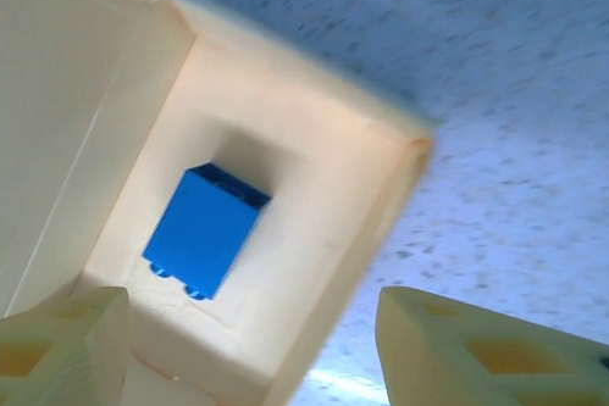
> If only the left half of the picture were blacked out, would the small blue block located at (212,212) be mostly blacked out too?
Yes.
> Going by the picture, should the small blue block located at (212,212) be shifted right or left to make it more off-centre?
Left.
